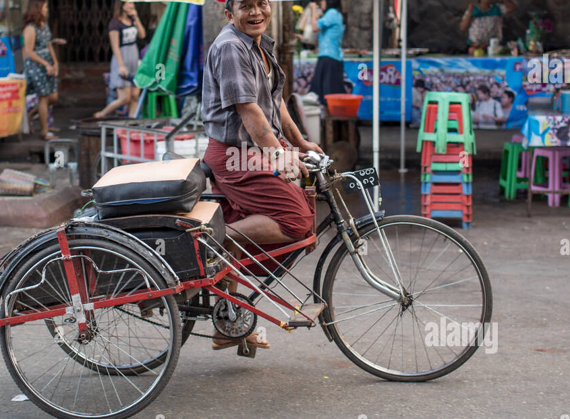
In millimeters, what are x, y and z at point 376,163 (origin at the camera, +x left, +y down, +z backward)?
(-783, -395, -8085)

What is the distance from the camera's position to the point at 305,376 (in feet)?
15.1

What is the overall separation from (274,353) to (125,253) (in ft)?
4.69

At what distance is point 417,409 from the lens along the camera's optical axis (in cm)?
415

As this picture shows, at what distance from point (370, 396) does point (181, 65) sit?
506 cm

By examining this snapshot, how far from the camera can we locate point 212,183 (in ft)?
14.7

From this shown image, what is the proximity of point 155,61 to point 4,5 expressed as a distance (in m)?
5.14

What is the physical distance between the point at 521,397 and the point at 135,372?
1802 millimetres

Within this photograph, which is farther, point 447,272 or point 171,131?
point 171,131

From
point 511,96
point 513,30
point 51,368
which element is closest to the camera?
point 51,368

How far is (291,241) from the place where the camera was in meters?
4.40

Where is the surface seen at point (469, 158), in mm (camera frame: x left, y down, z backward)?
(-1545, -425, -7908)

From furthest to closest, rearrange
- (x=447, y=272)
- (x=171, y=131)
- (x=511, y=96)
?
(x=511, y=96)
(x=171, y=131)
(x=447, y=272)

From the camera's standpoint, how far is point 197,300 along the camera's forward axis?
4.27 m

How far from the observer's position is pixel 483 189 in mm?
9745

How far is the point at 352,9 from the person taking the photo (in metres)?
14.9

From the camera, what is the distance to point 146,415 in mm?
4122

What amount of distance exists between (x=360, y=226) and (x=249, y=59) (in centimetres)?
93

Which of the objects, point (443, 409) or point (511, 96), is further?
point (511, 96)

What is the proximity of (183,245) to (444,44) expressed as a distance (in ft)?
40.6

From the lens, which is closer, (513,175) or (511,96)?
(513,175)

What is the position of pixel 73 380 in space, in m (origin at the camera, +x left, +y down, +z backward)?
(1.03, 0.83, -4.55)

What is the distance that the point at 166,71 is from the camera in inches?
340
